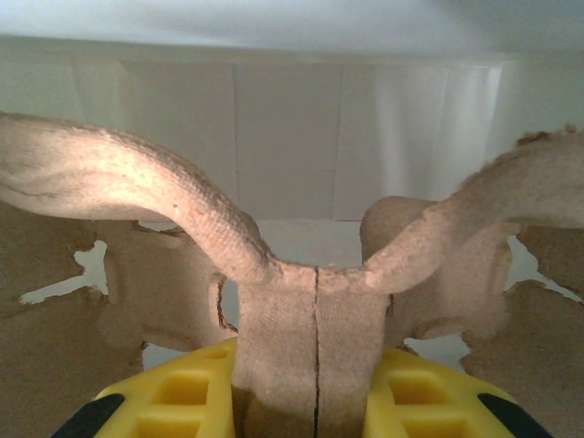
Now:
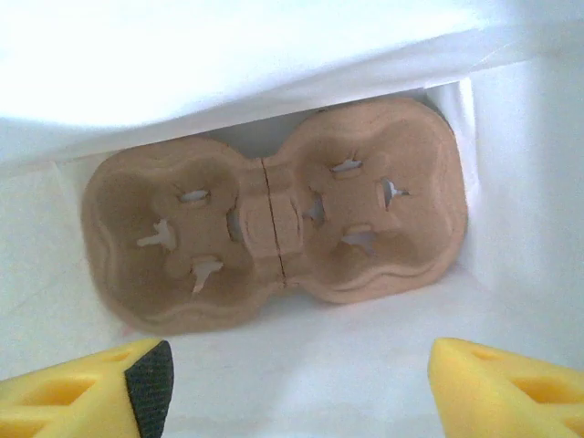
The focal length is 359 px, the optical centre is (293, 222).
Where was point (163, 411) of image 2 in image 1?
on the gripper
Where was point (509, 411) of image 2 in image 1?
on the gripper
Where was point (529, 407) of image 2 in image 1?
on the gripper
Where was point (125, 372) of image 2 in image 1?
on the gripper
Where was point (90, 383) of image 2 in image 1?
on the gripper
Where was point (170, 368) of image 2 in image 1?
on the gripper
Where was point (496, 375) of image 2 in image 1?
on the gripper
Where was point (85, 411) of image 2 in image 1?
on the gripper
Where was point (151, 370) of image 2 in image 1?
on the gripper
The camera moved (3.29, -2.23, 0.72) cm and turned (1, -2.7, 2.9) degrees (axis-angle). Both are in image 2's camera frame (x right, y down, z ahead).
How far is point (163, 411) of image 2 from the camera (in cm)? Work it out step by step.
In image 1: it moves with the camera, so can't triangulate
Estimated depth ≈ 8.8 cm
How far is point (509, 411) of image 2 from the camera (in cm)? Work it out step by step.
In image 1: it moves with the camera, so can't triangulate
Estimated depth ≈ 5.9 cm
